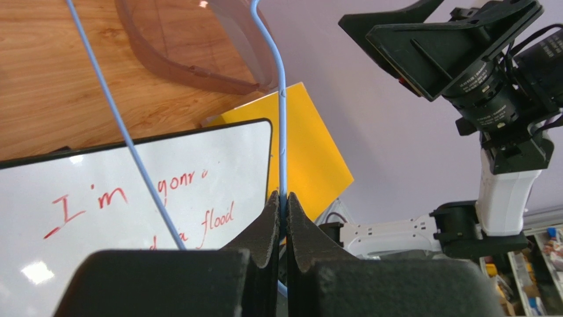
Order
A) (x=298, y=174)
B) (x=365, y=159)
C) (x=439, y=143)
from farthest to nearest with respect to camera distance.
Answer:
(x=365, y=159) > (x=439, y=143) > (x=298, y=174)

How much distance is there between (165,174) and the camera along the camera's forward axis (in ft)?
1.149

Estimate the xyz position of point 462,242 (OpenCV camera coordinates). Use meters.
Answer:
(0.309, 0.142, 0.495)

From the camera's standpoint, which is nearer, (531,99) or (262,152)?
(531,99)

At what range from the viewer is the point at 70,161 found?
258 millimetres

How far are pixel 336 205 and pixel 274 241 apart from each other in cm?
85.5

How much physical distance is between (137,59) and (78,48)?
103mm

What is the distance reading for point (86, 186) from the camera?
27.5cm

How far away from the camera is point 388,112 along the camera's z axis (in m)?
0.794

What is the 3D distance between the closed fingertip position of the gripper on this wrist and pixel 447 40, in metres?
0.198

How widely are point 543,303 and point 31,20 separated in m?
5.154

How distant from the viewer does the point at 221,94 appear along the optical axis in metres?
0.739

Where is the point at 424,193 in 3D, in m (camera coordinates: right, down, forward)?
(0.416, 0.096, 0.851)

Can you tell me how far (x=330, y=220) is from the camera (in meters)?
0.853

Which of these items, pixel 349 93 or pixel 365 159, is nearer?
pixel 349 93

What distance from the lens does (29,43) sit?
0.447 meters

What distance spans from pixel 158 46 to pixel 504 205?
2.375ft

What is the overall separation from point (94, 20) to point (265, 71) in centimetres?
41.0

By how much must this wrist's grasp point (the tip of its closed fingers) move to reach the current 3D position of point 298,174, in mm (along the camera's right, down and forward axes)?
(33, 12, 543)

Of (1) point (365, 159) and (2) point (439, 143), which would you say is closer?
(2) point (439, 143)

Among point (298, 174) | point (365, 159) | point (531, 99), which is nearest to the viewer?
point (531, 99)

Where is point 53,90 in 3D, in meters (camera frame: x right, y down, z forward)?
(-0.369, -0.112, 0.448)

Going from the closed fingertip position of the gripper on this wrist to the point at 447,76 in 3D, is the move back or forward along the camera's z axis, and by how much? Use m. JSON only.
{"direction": "forward", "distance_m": 0.093}

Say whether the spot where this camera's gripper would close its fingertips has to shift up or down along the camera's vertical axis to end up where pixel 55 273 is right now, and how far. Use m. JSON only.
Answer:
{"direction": "down", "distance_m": 0.088}

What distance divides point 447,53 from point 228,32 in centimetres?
74.4

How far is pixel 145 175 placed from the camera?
0.323m

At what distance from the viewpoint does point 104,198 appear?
29.2 centimetres
